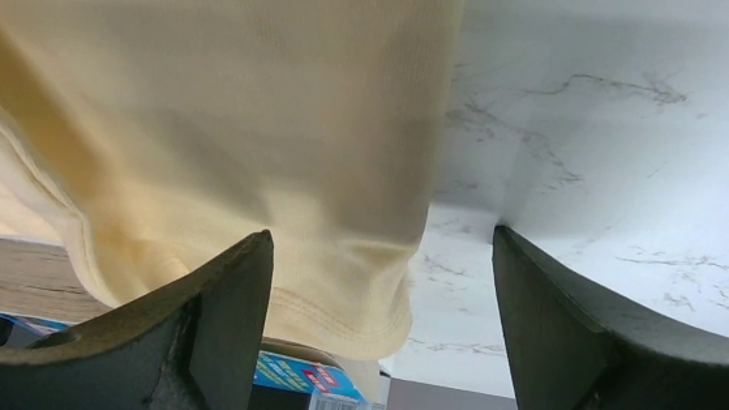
(1) I want to know the distance between the gripper fingertips and the fabric near [206, 41]. [centimeters] Return JSON.
Solution: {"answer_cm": 7.4}
